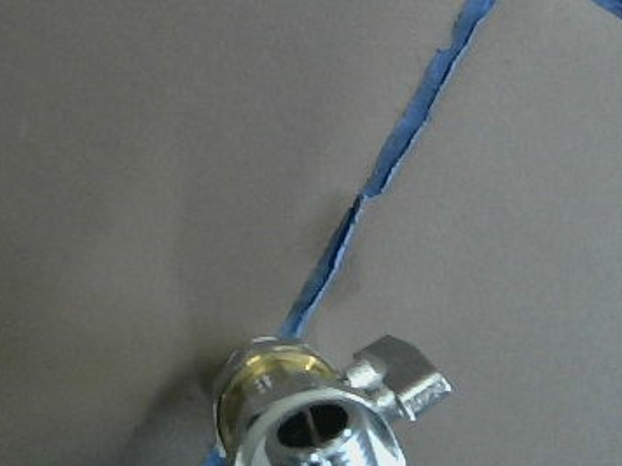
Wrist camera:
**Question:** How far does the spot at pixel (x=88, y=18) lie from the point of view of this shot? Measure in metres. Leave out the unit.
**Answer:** 0.254

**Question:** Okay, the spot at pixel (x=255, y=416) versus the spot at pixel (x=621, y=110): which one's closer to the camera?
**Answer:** spot at pixel (x=255, y=416)

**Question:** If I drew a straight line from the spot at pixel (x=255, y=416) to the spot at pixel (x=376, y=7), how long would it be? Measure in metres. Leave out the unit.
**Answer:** 0.146

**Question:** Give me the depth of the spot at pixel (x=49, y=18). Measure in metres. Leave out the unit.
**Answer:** 0.251

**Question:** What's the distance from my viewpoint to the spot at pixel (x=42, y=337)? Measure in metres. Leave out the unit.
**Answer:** 0.258

